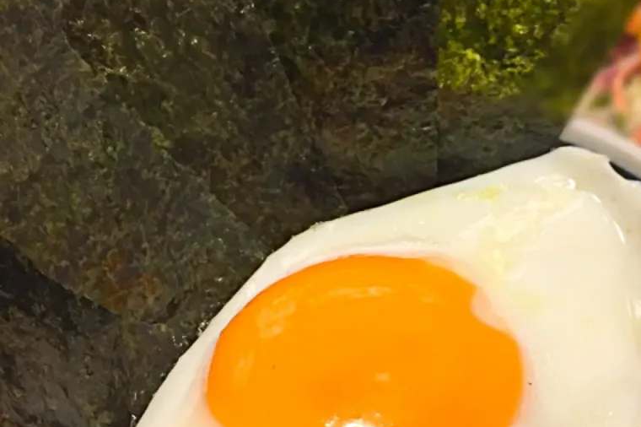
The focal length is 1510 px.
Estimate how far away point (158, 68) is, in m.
0.244
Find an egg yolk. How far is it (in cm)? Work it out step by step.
Position in the image: (368, 370)
Edge pixels: (211, 365), (521, 374)
Size in the image = √((521 - 211)² + (374 - 365)²) = 310 px
Actual size ≈ 4.8 cm
Depth = focal length × actual size / size in the image = 1510 × 4.8 / 310 = 23.4 cm
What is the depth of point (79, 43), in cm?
23.6
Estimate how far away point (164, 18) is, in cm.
24.3
